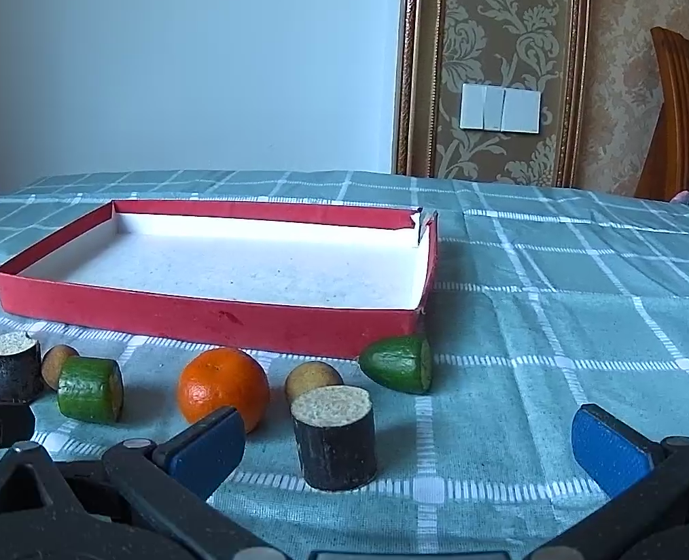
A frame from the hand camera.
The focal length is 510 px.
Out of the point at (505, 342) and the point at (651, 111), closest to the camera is the point at (505, 342).
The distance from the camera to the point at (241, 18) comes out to 87.3 centimeters.
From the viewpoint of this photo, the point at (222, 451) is 11.5 centimeters away.
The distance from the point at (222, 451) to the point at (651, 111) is 131.0 centimeters.
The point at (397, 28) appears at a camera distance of 90.8 centimeters.
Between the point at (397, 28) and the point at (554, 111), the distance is 37.0 centimeters.
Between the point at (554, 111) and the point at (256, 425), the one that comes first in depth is the point at (256, 425).
